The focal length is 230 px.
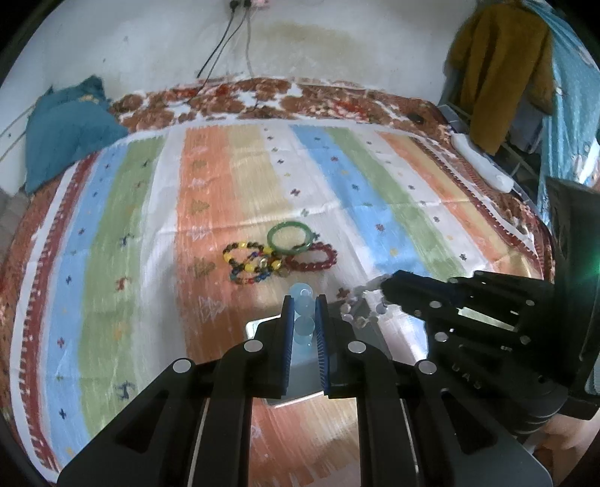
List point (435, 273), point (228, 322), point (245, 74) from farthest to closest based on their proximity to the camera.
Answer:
point (245, 74) → point (435, 273) → point (228, 322)

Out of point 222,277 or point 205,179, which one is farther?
point 205,179

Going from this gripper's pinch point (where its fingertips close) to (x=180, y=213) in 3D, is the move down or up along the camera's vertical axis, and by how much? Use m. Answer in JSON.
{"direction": "up", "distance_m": 0.095}

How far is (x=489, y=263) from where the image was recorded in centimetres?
44.3

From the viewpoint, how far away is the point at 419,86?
3.141ft

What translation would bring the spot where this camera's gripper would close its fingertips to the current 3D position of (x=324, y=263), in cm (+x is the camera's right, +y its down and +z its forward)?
(3.2, -0.9, 22.9)

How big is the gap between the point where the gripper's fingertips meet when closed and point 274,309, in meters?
0.181

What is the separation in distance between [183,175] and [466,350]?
1.720 feet

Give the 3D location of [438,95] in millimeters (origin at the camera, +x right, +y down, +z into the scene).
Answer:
(827, -938, 1010)

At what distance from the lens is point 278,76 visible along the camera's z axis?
80.0cm

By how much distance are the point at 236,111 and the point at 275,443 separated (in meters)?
0.851

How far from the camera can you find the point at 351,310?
156mm

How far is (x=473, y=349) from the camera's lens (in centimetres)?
8.1

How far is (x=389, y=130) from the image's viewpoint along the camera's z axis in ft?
2.663

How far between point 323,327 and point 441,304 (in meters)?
0.078

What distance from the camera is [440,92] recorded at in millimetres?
994

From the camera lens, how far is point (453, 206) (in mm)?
567

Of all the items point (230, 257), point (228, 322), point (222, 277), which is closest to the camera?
point (228, 322)

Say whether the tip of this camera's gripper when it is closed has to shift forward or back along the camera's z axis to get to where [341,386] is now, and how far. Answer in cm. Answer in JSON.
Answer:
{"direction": "back", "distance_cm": 6.7}

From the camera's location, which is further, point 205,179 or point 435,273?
point 205,179

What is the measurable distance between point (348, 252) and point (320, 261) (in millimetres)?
53

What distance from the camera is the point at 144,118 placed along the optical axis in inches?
21.98

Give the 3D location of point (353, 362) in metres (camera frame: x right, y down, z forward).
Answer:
(0.017, 0.040, 0.072)

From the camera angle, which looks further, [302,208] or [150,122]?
[150,122]

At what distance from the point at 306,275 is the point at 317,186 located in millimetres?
218

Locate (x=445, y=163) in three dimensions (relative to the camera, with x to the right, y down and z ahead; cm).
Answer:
(58.0, -34.6, 77.2)

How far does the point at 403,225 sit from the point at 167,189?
496 mm
